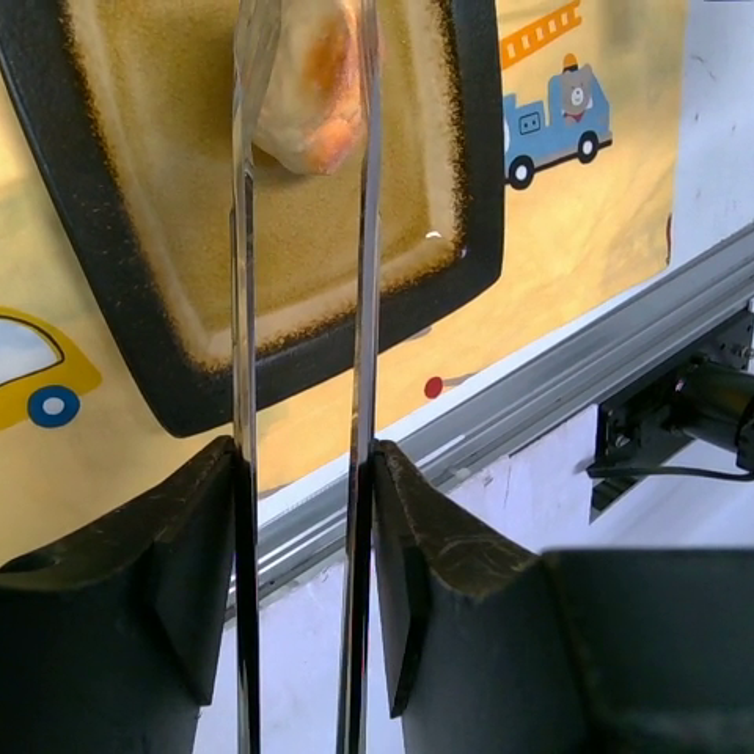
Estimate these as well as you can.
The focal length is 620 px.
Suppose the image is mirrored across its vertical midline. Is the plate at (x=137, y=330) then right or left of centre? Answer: right
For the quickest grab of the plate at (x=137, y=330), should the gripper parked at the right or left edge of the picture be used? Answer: left
